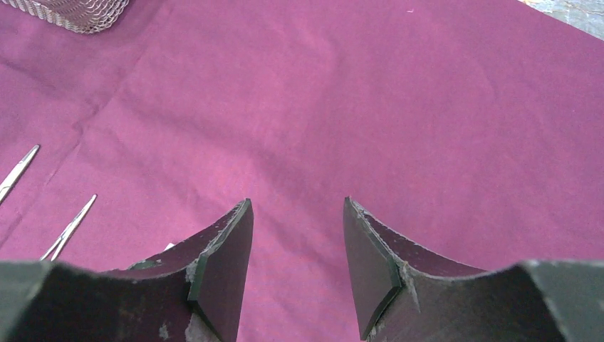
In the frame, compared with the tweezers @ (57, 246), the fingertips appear higher.
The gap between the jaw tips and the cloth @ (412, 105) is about 18 centimeters.
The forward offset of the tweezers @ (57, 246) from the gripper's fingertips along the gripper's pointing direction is 3 centimeters.
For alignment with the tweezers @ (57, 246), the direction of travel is left.
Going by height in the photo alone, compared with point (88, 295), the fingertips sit higher.
